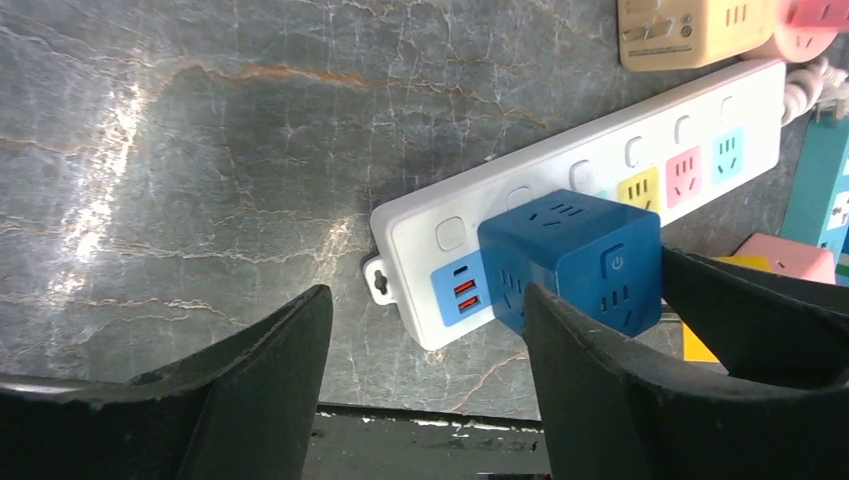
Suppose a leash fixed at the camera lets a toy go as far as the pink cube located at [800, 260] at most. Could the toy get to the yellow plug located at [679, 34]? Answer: yes
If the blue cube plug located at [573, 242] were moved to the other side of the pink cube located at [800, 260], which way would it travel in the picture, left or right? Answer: right
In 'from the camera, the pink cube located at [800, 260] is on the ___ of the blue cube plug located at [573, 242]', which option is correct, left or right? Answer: right
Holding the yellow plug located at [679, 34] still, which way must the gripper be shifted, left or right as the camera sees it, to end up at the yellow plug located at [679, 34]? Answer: right
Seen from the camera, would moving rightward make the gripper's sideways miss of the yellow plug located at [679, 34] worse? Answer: no
